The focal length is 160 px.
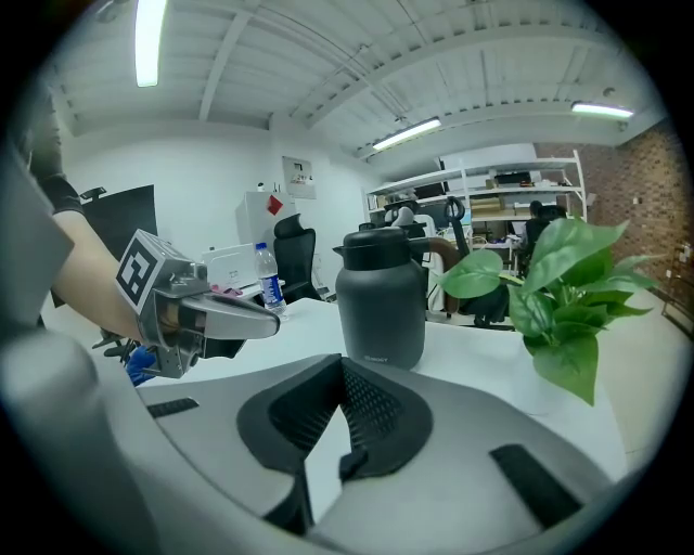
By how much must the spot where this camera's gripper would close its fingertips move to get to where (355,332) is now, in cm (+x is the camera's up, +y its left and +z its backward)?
(-3.0, -2.1, -10.8)

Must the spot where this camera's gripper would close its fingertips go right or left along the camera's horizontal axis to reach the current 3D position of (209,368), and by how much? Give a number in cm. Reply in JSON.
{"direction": "left", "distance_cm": 28.7}

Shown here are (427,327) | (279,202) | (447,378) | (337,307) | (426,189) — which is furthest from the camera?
(426,189)

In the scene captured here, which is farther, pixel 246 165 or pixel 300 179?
pixel 300 179

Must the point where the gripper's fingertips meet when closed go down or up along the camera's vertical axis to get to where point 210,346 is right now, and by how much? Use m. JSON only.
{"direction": "down", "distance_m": 0.039}

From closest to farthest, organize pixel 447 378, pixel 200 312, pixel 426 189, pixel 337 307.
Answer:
1. pixel 200 312
2. pixel 447 378
3. pixel 337 307
4. pixel 426 189

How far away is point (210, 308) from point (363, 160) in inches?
167.23

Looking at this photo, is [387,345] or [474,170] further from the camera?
[474,170]

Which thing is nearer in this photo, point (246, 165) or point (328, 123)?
point (246, 165)

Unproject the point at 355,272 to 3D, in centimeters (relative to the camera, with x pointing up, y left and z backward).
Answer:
(-0.1, -1.3, -20.8)

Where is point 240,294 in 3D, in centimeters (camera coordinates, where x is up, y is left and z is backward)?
(-12.0, 54.8, -76.9)

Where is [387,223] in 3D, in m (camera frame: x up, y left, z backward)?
(0.404, -0.365, -1.329)

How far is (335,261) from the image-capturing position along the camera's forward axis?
266.6cm

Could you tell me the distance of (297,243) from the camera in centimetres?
128.9

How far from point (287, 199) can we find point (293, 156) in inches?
36.46

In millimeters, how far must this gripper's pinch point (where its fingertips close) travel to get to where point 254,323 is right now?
94

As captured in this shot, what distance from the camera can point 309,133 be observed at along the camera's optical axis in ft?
6.83

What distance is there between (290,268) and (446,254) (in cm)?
130.2

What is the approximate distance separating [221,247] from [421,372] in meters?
2.01

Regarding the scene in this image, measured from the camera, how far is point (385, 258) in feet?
0.63

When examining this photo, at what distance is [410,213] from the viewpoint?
1154mm

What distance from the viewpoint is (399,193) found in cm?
369.8

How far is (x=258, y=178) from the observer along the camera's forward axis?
1757mm

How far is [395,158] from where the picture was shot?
3.25 metres

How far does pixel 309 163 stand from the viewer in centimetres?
211.4

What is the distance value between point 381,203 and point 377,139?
54.22 inches

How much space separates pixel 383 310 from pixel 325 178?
2.68 metres
